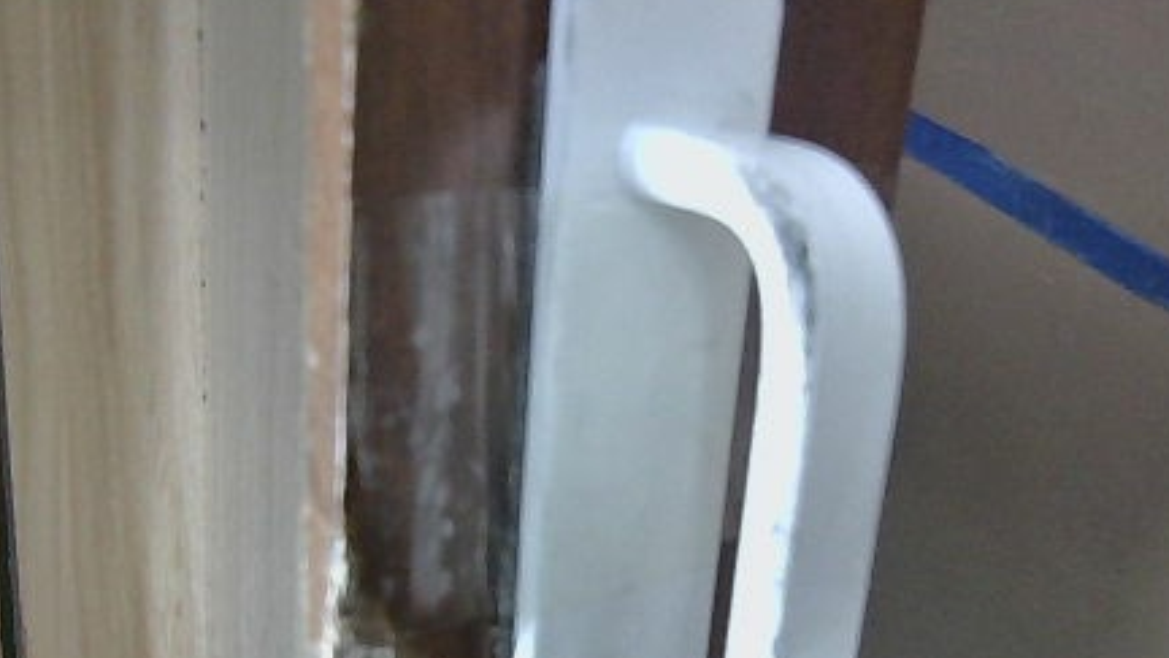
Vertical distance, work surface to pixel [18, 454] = 19.0 cm
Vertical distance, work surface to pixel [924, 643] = 0.0 cm
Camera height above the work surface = 24.7 cm
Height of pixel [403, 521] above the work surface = 18.8 cm
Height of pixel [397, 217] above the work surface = 18.9 cm
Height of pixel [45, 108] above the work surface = 18.2 cm
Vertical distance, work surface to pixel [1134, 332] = 0.0 cm
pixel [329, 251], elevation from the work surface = 19.4 cm
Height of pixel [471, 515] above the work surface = 18.1 cm
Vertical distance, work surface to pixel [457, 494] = 18.3 cm
